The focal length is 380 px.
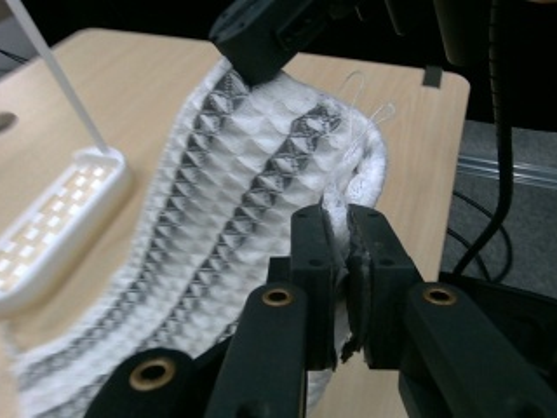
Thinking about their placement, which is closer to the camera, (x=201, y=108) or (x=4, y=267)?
(x=201, y=108)

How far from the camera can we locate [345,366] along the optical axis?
0.230 m

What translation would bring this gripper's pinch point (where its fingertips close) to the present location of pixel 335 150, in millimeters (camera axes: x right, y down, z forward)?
(3, -29, 24)

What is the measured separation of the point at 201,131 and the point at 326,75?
1.146ft

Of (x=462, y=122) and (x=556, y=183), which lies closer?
(x=462, y=122)

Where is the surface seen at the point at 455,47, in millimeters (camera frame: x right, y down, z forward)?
(97, -89, 200)

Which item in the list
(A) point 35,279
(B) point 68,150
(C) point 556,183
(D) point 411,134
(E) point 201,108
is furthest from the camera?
(C) point 556,183

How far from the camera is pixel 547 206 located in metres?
1.110

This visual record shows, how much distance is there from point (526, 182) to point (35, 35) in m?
1.340

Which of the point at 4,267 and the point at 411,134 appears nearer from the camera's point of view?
the point at 4,267

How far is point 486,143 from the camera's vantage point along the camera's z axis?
125.4 centimetres

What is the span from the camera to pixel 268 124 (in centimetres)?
15.1

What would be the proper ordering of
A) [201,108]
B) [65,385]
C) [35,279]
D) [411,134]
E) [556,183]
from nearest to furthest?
[201,108]
[65,385]
[35,279]
[411,134]
[556,183]

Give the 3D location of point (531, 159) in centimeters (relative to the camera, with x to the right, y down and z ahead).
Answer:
(85.5, -16.8, 121.1)

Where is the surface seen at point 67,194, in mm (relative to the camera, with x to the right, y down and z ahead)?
(-190, -13, 353)

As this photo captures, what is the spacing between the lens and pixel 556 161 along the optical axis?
3.918ft

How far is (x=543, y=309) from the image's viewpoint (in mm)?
408

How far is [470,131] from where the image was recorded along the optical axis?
131.0cm

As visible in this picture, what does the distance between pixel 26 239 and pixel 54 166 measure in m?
0.107

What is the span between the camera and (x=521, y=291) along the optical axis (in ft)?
1.437

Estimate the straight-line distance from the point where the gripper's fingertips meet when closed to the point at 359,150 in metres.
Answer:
0.034

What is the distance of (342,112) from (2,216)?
0.354 m

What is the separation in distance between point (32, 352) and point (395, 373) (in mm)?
241

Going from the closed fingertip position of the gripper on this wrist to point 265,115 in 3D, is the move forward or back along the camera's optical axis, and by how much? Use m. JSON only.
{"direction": "forward", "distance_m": 0.039}

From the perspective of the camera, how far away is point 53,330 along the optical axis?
27.7 cm

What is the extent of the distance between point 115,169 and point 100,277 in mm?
99

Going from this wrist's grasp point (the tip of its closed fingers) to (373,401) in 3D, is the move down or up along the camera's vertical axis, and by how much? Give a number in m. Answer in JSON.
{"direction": "down", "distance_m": 0.105}
